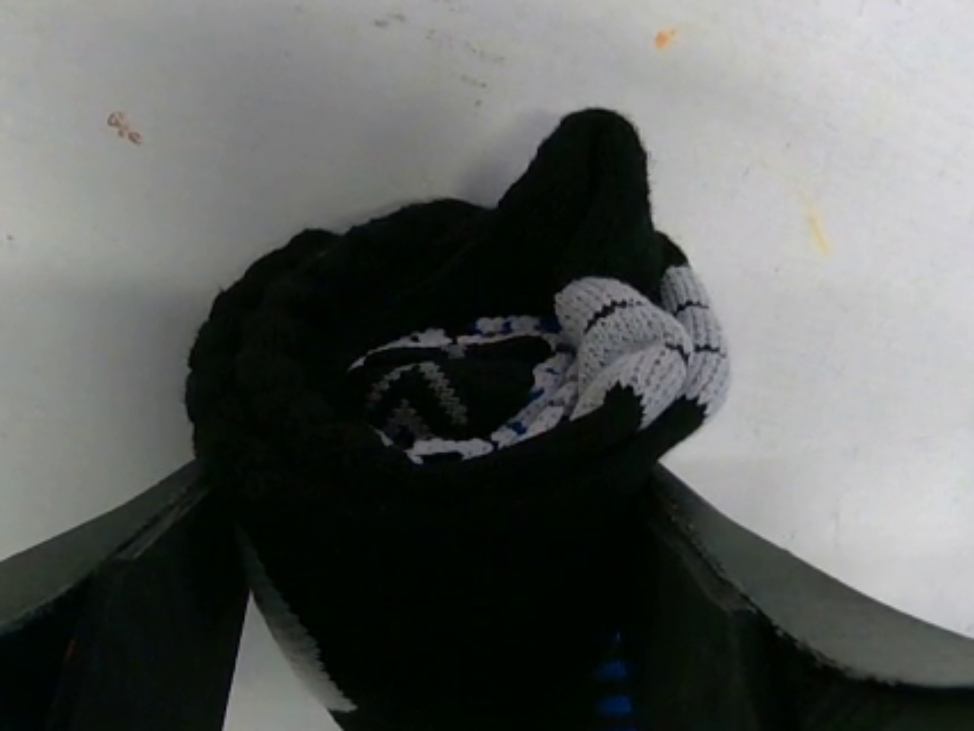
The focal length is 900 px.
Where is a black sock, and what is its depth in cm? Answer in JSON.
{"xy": [428, 556], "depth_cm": 11.5}
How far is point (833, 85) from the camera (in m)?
0.209
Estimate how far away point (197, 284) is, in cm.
15.6
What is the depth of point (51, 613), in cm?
7.7
